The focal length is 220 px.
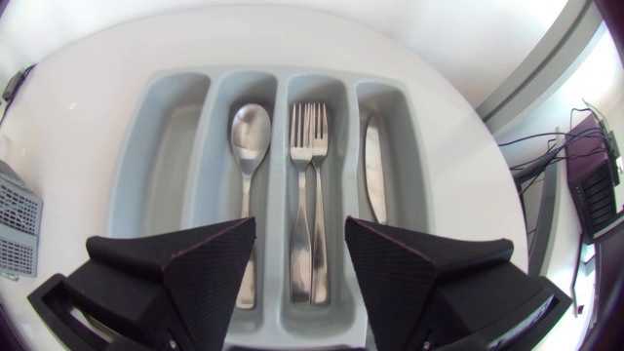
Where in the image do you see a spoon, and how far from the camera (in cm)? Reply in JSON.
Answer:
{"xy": [250, 132], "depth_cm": 20.9}

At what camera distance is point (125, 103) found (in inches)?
9.38

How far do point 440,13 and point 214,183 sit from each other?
0.526m

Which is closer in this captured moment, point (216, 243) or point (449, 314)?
point (449, 314)

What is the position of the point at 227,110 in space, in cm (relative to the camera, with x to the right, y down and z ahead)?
(-7.8, -5.5, 21.6)

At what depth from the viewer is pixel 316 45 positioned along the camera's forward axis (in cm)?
30.9

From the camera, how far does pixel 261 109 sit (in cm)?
21.5

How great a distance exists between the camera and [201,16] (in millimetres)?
332

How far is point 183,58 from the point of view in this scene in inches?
10.97

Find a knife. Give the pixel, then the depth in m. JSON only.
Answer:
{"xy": [375, 171], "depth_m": 0.225}

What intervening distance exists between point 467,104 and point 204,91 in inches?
15.97

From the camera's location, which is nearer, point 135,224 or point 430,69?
point 135,224

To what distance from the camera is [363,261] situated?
0.291 ft

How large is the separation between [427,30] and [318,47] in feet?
0.972

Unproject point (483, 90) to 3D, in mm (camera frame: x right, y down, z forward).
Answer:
(556, -229, 488)

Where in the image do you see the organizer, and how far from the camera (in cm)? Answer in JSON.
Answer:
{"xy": [146, 97], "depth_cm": 18.0}

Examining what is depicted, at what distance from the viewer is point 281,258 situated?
0.165 metres

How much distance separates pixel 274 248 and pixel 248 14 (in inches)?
15.59

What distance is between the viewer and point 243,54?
287 mm

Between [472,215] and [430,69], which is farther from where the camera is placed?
[430,69]
